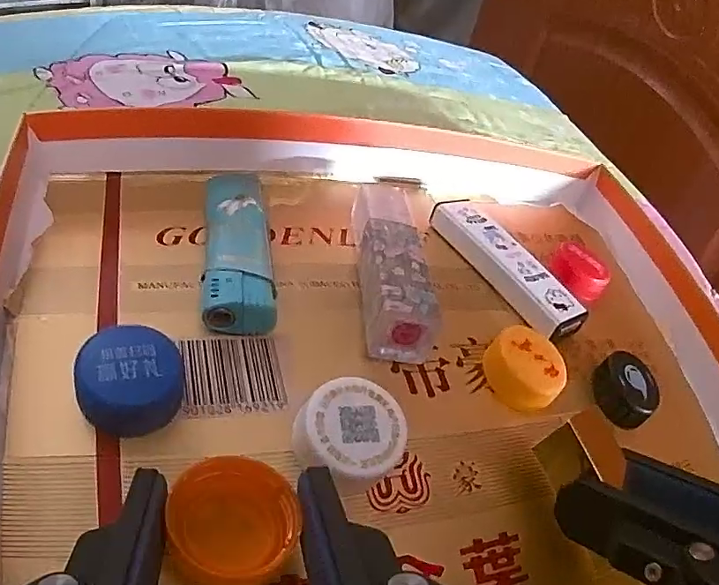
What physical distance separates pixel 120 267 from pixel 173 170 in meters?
0.06

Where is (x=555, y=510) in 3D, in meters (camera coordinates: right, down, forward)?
(0.059, 0.060, 0.140)

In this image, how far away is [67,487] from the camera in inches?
4.49

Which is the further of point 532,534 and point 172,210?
point 172,210

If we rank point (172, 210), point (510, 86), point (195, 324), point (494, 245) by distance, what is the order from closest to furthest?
point (195, 324), point (172, 210), point (494, 245), point (510, 86)

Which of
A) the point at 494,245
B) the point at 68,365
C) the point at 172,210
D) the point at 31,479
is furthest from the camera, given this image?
the point at 494,245

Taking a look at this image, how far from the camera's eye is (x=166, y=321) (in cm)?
15.9

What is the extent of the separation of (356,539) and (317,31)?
0.42 metres

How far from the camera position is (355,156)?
24.3 cm

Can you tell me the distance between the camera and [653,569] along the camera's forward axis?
0.11 metres

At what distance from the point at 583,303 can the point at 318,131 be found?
0.14m

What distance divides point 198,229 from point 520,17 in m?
0.84

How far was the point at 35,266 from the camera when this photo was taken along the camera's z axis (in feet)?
0.53

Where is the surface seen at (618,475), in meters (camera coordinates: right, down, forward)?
(0.078, 0.049, 0.138)

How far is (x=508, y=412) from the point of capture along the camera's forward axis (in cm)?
17.6

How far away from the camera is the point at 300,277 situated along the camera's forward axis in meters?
0.19

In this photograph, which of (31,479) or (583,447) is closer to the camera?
(31,479)

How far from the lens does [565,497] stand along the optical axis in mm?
138

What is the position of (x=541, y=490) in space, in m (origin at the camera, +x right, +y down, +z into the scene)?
(0.061, 0.061, 0.160)

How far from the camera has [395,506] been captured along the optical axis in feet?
0.46

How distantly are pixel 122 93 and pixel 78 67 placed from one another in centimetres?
5.3

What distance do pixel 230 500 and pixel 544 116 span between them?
423mm

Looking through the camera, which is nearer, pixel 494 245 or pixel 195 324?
pixel 195 324
